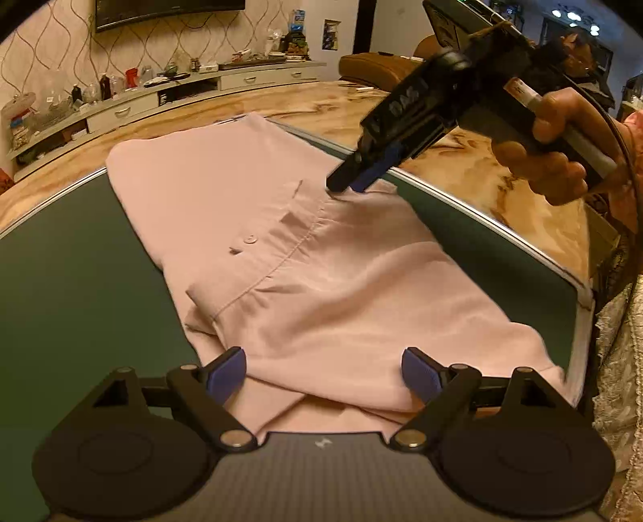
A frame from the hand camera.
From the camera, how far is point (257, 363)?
Approximately 140 mm.
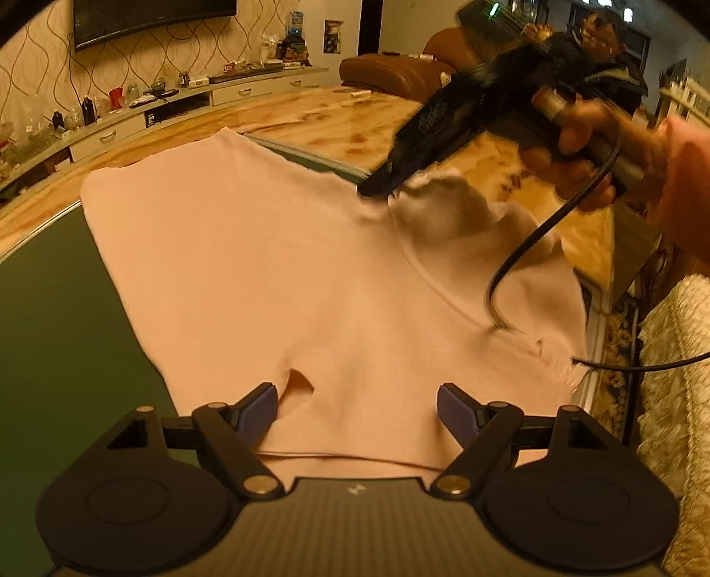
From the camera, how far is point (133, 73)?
Approximately 1316 mm.
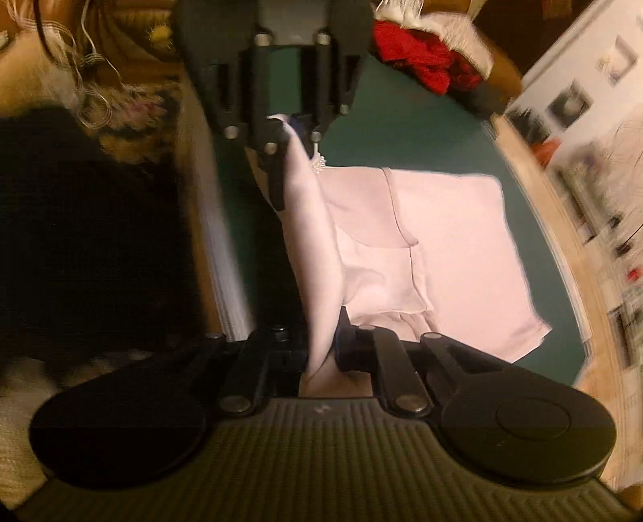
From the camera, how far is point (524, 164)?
Approximately 648 mm.
